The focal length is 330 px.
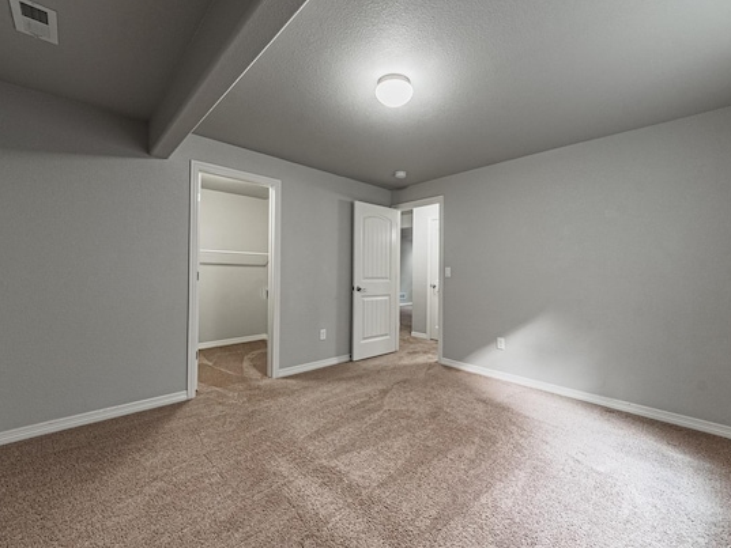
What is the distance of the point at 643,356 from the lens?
8.47ft

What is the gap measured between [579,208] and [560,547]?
8.87 ft

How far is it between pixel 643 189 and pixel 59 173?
14.8 ft

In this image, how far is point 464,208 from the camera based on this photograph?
3921mm

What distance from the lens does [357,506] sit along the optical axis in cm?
158

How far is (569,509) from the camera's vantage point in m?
1.54

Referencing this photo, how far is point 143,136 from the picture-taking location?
276 cm

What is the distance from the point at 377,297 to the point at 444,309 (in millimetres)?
935

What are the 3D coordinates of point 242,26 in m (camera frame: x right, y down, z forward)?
(-0.46, -0.95, 1.27)

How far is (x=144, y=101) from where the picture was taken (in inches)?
97.8

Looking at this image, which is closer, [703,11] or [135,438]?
[703,11]

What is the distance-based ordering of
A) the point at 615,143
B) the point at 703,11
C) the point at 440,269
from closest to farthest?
the point at 703,11, the point at 615,143, the point at 440,269

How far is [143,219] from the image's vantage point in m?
2.77

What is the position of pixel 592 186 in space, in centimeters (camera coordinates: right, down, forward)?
(209, -80, 289)

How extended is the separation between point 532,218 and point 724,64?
65.9 inches

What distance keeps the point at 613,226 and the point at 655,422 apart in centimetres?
162

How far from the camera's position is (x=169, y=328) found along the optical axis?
9.50 feet

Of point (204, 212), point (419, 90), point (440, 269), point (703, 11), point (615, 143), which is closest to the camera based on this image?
point (703, 11)

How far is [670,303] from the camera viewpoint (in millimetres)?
2465

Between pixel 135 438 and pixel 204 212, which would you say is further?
pixel 204 212

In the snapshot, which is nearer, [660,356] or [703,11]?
[703,11]

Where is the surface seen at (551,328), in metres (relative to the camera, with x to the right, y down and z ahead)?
(1.84, 0.53, 3.12)

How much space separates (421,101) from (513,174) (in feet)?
5.47
